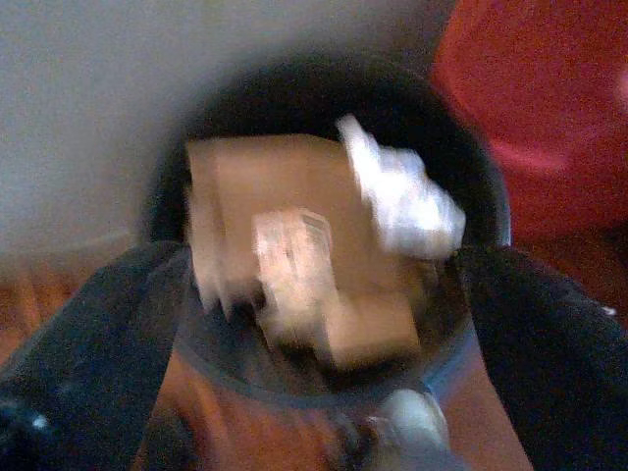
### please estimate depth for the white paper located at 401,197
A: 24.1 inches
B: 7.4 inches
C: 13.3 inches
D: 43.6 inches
C

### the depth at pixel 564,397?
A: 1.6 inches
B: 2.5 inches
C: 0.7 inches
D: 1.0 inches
B

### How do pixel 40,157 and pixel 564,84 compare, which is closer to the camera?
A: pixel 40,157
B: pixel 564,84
B

